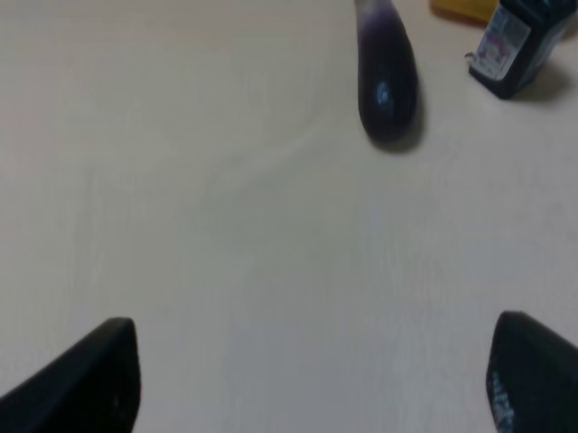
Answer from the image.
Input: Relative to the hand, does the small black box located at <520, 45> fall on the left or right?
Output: right
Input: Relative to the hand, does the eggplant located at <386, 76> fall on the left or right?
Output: right
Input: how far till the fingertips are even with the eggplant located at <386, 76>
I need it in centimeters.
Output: 25.3 centimeters
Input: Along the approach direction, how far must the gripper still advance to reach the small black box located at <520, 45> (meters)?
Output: 0.259 meters
